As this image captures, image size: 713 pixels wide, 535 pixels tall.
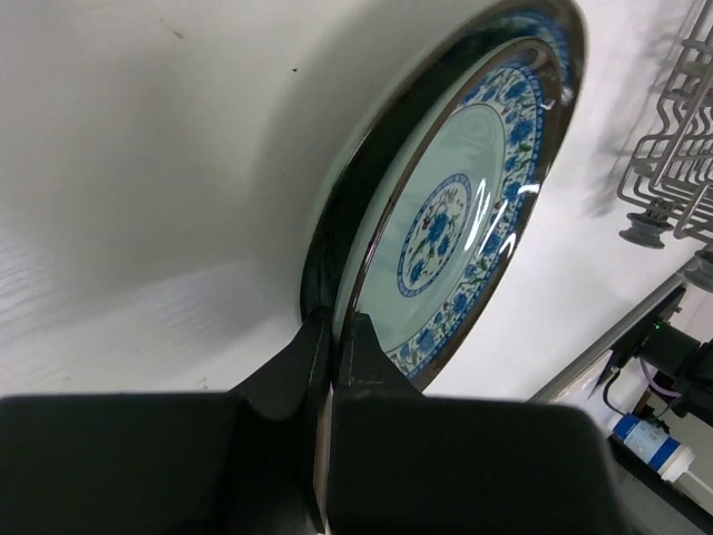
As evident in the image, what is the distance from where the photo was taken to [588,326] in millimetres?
468

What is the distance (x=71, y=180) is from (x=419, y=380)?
0.528 feet

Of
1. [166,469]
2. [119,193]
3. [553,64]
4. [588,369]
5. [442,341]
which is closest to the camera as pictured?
[166,469]

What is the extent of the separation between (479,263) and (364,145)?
0.117 meters

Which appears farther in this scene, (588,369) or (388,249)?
(588,369)

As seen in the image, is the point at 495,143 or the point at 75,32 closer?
the point at 75,32

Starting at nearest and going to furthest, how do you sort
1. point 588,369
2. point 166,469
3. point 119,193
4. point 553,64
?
point 166,469
point 119,193
point 553,64
point 588,369

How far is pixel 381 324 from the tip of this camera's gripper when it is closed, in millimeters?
39

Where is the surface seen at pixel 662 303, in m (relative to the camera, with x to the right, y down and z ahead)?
(0.432, 0.045, 0.612)

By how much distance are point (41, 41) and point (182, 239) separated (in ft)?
0.195

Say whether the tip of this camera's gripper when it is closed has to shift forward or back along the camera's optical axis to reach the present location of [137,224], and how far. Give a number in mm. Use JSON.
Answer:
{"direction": "back", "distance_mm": 25}

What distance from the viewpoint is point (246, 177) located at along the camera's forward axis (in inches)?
5.43

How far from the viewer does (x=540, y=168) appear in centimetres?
20.6

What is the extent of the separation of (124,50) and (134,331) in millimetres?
83

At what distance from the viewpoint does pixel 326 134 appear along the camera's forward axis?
14.8 cm

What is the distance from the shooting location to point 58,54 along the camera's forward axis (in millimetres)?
95

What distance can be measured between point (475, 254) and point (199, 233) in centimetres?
12.9

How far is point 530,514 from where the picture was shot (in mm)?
29

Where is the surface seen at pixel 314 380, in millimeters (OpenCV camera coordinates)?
(-8, 21, 86)

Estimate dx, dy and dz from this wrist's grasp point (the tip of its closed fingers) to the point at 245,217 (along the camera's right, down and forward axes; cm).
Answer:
(-3.1, -3.4, -0.4)

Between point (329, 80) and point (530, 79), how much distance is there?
78 mm

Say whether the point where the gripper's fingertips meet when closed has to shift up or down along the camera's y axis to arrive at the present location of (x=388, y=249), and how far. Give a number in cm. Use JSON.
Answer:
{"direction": "up", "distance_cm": 2.5}

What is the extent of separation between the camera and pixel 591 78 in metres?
0.228

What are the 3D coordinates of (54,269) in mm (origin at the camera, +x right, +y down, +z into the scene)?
(-82, -1, 117)

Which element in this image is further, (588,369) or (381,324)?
(588,369)

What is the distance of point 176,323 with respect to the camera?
0.490 ft

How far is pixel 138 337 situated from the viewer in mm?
143
